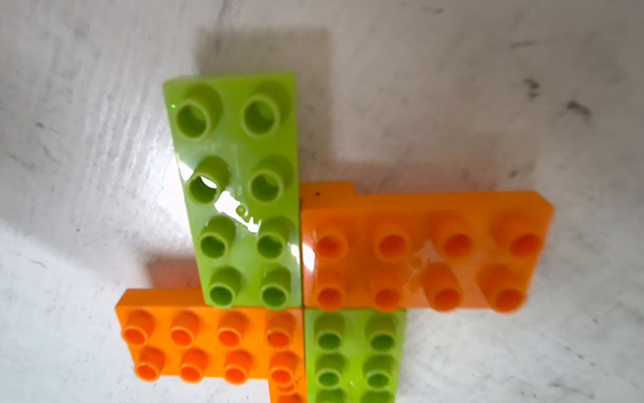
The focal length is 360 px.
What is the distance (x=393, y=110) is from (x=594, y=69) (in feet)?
0.171

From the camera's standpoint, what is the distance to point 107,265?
122 mm

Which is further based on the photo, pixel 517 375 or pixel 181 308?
pixel 517 375

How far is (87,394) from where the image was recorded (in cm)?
14.7

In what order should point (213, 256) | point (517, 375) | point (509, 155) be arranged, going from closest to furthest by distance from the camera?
point (213, 256)
point (509, 155)
point (517, 375)

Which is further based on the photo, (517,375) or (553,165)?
(517,375)

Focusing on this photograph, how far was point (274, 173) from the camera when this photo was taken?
0.091 meters

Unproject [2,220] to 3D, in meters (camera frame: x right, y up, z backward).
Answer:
(-0.115, -0.006, -0.111)

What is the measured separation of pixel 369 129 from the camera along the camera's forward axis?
113 millimetres

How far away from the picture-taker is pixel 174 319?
110 millimetres

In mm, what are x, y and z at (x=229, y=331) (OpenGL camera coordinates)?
(-31, -40, -111)

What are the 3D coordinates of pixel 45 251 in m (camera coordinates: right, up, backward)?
(-0.103, -0.017, -0.117)

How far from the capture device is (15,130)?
10.1 centimetres

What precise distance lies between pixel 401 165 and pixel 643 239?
3.35 inches

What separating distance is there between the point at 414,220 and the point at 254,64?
5.9cm

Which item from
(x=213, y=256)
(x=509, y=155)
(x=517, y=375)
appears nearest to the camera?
(x=213, y=256)

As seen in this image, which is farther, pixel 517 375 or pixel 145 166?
pixel 517 375

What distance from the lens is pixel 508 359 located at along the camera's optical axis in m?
0.154

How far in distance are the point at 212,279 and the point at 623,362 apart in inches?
6.53

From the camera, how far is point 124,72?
9.9 cm

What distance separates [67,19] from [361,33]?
8.0 centimetres

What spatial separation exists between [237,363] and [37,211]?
8.6 centimetres

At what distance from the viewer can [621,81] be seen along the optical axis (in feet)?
0.378
